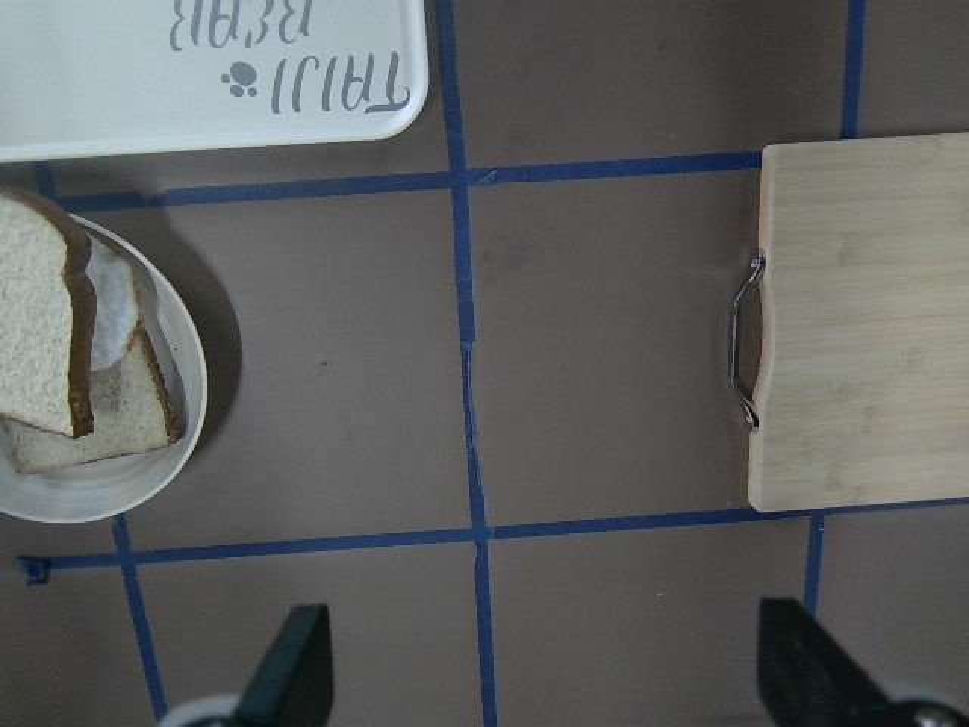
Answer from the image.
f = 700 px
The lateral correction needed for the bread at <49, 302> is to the left.
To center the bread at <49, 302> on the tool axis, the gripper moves 25.1 centimetres left and 6.6 centimetres up.
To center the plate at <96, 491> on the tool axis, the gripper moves 26.6 centimetres left and 5.7 centimetres down.
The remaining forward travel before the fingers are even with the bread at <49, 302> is 23.0 centimetres.
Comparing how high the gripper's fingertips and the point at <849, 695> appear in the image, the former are higher.
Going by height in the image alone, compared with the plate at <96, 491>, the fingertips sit lower.
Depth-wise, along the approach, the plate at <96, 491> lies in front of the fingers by 28.9 centimetres.
